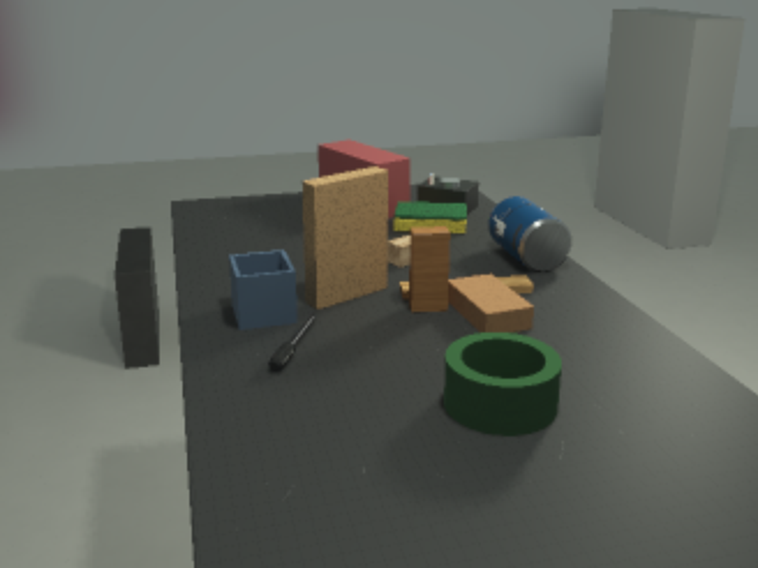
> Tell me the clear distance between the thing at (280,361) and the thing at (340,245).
Roughly 31 mm
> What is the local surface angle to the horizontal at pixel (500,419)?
Roughly 90 deg
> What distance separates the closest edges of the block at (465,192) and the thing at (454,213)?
Roughly 13 mm
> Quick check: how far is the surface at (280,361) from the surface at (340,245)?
Roughly 188 mm
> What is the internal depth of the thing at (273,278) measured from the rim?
Roughly 58 mm
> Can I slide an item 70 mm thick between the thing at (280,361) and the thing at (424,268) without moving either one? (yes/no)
Yes
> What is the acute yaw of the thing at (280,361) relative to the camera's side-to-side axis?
Roughly 76 deg
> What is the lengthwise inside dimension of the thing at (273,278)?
Roughly 62 mm
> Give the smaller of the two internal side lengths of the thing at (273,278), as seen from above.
Roughly 55 mm
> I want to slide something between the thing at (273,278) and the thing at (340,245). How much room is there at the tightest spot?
Roughly 20 mm
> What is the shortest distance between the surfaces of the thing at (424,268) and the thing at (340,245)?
Roughly 55 mm
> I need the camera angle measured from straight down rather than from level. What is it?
Roughly 67 deg
